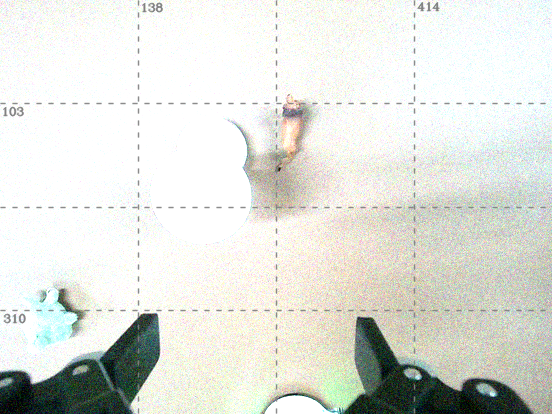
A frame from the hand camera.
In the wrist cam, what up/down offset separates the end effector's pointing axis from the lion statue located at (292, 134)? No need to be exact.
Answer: Around 154 mm up, I think.
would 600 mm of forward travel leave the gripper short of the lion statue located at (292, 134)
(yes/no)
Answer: No
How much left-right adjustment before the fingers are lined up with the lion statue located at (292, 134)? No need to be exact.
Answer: Just about 33 mm to the right.
